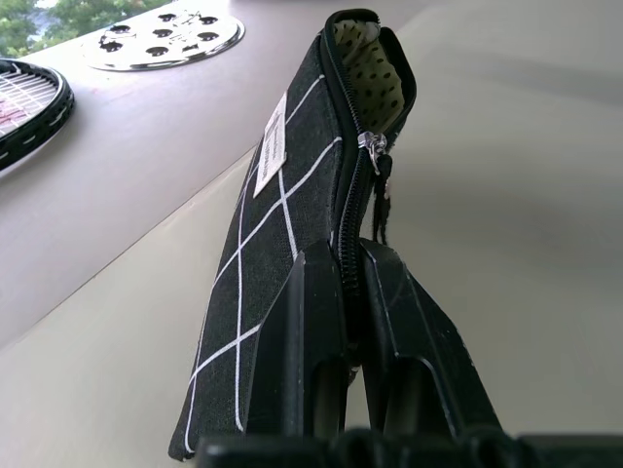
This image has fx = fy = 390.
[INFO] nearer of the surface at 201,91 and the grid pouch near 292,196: grid pouch near 292,196
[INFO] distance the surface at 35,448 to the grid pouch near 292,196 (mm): 152
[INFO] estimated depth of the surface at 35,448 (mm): 160
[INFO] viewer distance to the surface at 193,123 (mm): 348
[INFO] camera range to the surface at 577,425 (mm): 153
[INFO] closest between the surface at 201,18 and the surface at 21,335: surface at 21,335
